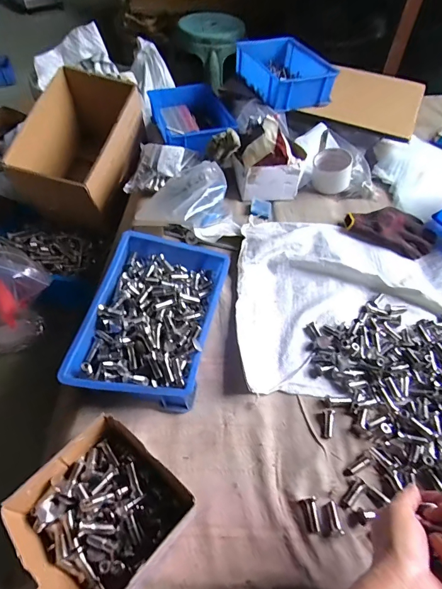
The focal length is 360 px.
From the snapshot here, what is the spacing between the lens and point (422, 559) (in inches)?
11.43

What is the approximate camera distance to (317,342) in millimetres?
573

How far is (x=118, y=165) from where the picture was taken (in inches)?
35.83

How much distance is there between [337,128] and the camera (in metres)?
0.902

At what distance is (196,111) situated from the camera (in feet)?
3.312

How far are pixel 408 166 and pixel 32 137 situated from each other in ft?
2.923

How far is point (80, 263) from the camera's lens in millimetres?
925

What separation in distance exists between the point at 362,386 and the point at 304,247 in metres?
0.271

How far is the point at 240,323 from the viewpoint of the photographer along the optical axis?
1.895ft

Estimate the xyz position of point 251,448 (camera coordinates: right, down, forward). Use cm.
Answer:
(4.0, 20.4, 47.4)

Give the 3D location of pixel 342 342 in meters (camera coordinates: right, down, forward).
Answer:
(0.190, 0.075, 0.562)

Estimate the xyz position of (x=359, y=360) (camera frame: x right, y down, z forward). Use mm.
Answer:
(212, 100, 549)

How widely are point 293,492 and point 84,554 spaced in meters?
0.243

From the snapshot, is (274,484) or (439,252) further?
(439,252)

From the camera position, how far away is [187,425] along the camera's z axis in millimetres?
493

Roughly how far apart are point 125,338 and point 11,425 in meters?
0.576

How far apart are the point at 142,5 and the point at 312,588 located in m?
2.517

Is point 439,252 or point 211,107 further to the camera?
point 211,107

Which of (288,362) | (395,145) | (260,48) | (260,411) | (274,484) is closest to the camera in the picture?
(274,484)

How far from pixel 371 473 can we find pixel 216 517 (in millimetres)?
205

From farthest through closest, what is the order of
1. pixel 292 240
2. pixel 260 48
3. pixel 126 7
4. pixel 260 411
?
1. pixel 126 7
2. pixel 260 48
3. pixel 292 240
4. pixel 260 411

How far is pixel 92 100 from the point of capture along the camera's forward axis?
0.951 meters
